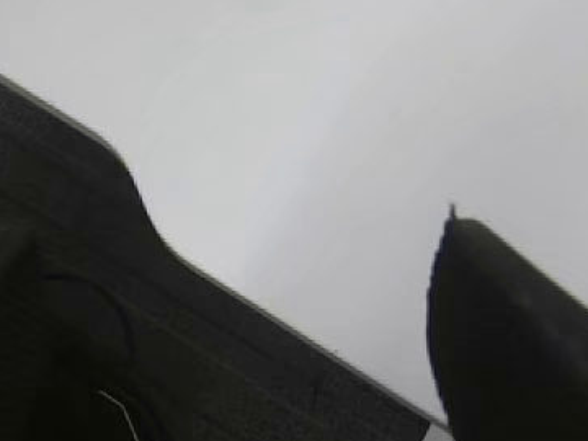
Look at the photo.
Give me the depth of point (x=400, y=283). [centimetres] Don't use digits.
thirty-one centimetres
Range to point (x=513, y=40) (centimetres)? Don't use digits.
thirty-three centimetres
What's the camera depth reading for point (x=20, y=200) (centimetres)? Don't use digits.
ninety-nine centimetres
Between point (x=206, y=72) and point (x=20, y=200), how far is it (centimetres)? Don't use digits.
seventy-four centimetres
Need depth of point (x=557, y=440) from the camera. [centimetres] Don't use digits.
eight centimetres
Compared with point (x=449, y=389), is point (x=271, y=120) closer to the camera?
no
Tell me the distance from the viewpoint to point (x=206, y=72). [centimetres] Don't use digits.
thirty-two centimetres
